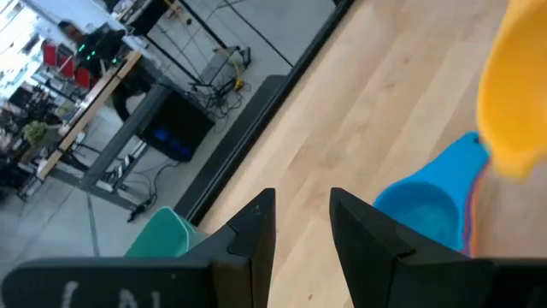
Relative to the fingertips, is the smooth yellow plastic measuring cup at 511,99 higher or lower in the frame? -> higher
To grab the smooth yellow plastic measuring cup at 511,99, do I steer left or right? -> right
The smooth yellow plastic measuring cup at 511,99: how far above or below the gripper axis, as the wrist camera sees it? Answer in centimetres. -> 3.2cm up
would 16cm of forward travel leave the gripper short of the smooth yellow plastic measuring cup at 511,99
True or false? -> false
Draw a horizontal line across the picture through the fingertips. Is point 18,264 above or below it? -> below
